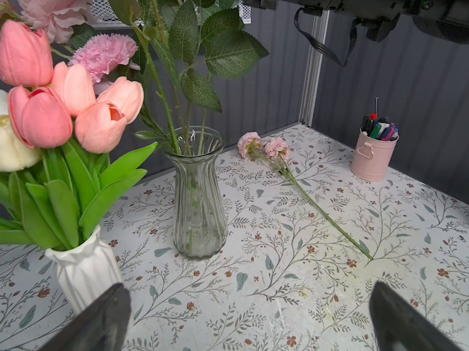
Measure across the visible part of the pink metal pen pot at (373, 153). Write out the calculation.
Actual size ≈ 10.8 cm
Opposite edges: (364, 179), (378, 140)
Apparent size = √((378 − 364)² + (179 − 140)²) = 41 px
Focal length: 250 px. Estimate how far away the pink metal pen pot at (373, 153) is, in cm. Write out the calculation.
Distance = focal length × actual size ÷ apparent size = 250 × 10.8 ÷ 41 = 65.9 cm
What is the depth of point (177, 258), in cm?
45.4
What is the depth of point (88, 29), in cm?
29.7
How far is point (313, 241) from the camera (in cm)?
49.7
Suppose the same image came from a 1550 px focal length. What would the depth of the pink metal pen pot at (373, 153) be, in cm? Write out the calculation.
Distance = focal length × actual size ÷ apparent size = 1550 × 10.8 ÷ 41 = 408.3 cm
